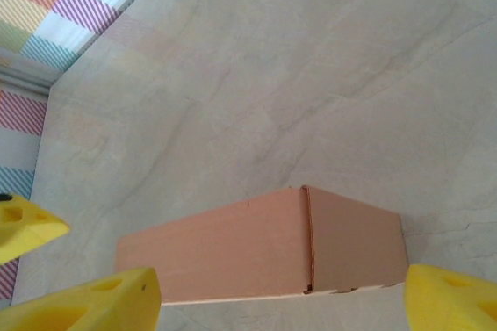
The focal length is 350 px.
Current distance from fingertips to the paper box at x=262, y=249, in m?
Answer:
0.048 metres
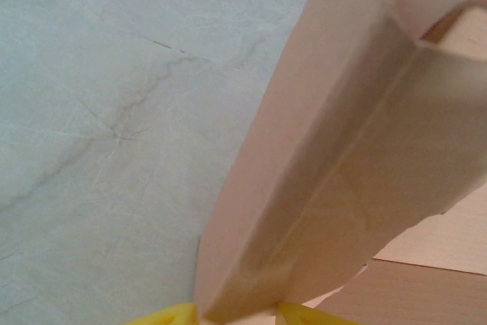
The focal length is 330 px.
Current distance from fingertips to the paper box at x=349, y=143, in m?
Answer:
0.063 metres
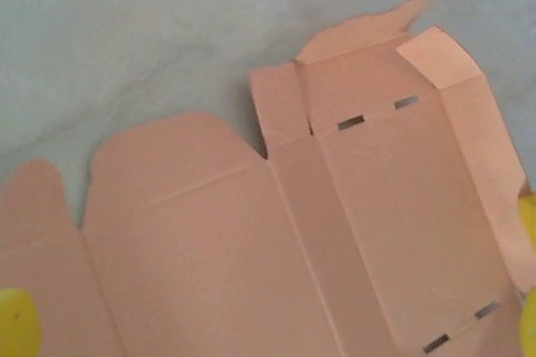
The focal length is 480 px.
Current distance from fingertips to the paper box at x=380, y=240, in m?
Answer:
0.210 metres
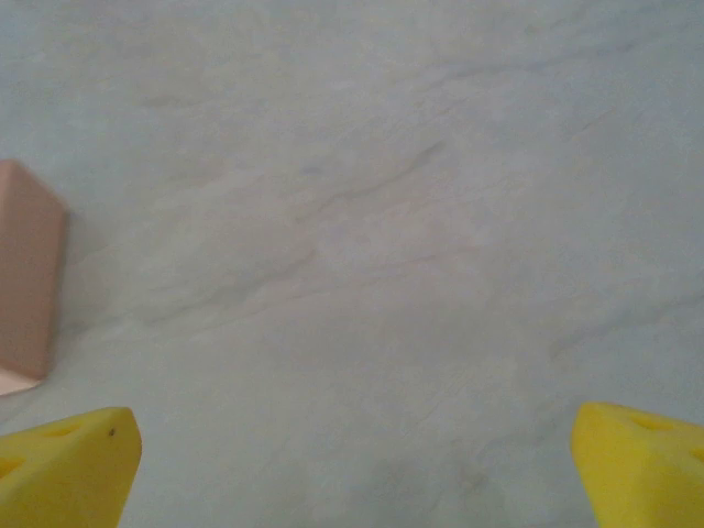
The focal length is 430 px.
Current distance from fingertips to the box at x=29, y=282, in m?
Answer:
0.193 metres
